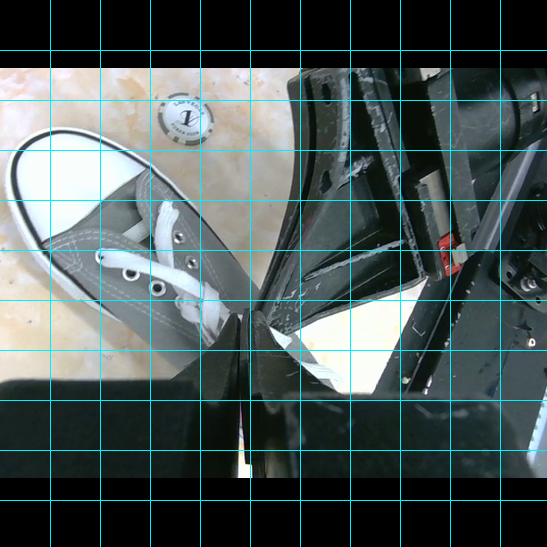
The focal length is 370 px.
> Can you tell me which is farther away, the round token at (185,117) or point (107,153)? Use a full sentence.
Looking at the round token at (185,117) and point (107,153), the one further back is the round token at (185,117).
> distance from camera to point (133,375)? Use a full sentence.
The range from the camera to point (133,375) is 22.5 centimeters.
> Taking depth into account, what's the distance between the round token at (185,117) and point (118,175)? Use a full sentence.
The direct distance between the round token at (185,117) and point (118,175) works out to 8.9 centimeters.
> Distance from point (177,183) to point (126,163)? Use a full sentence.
The 3D distance between point (126,163) and point (177,183) comes to 5.2 centimeters.
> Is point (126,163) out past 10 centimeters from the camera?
Yep
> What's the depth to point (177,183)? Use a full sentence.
The estimated depth of point (177,183) from the camera is 25.5 centimeters.
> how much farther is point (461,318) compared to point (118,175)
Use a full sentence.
Point (461,318) sits deeper in the scene than point (118,175), by 13.7 centimeters.
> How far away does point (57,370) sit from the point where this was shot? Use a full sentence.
From where the picture was taken, point (57,370) is about 20.9 centimeters away.
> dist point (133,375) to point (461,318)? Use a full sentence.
Going straight from point (133,375) to point (461,318) covers 27.6 centimeters.
